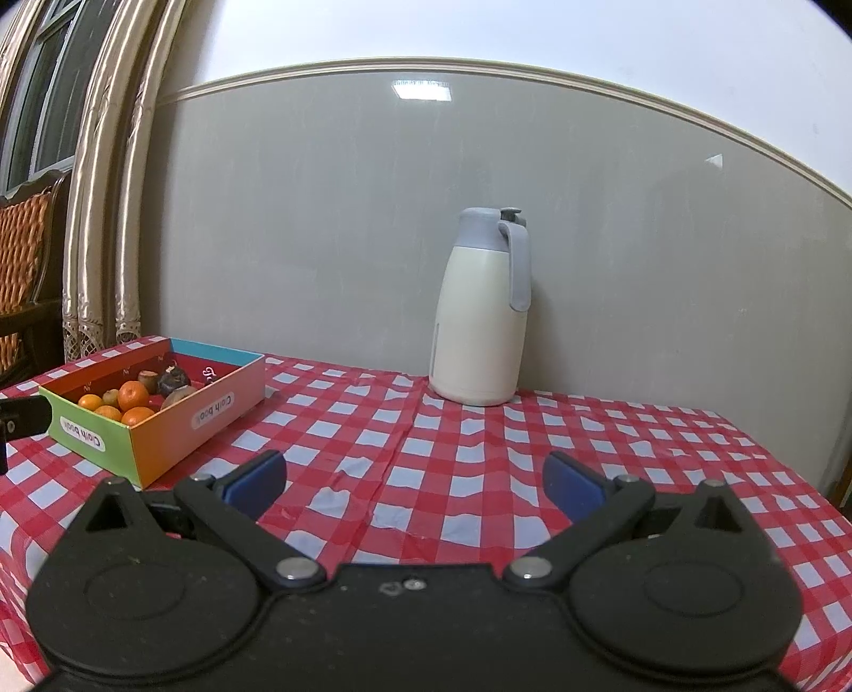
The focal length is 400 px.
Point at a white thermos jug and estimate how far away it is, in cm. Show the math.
Location: (483, 304)
Edge pixels: (468, 403), (498, 209)
Apparent span = sqrt((498 - 468)^2 + (403 - 209)^2) = 196 px
Real span ≈ 26.2 cm
Depth = focal length * real span / apparent span = 400 * 26.2 / 196 = 53.5 cm
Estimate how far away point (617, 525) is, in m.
0.066
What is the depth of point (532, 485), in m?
0.356
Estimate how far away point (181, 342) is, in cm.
48.6
